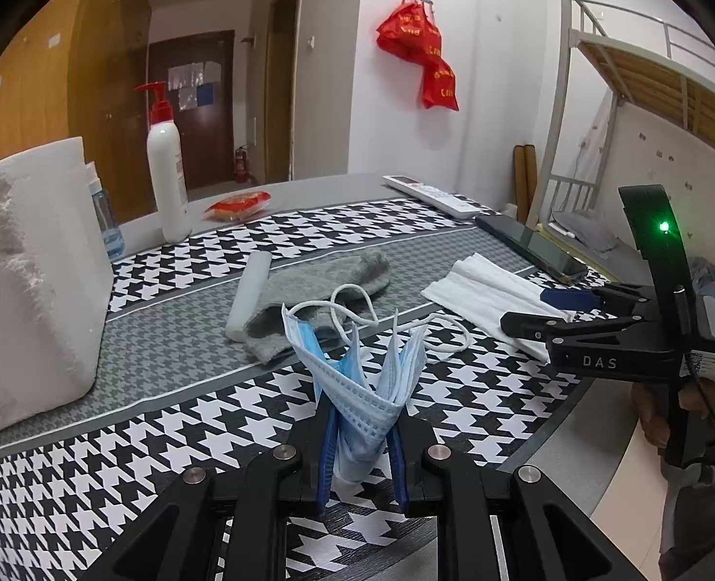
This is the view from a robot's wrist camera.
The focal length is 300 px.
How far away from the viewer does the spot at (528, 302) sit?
0.240m
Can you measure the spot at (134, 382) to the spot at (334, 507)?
0.147m
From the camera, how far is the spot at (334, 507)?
0.105m
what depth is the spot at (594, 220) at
1.262m
